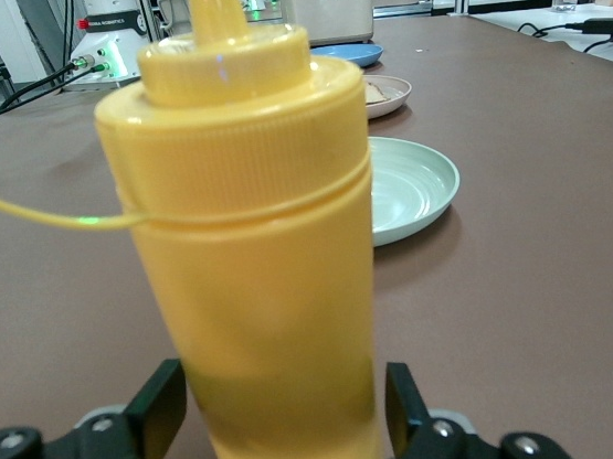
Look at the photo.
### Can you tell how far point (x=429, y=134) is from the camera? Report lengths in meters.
Its depth is about 0.517 m.

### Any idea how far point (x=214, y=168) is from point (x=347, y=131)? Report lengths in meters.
I get 0.028 m.

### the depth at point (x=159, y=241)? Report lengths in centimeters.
Around 8.6 cm.

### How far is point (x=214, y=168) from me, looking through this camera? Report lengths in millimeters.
Somewhere near 76 mm.

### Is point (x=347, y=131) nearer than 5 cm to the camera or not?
No

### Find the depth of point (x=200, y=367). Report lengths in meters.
The camera is 0.110 m from point (x=200, y=367).

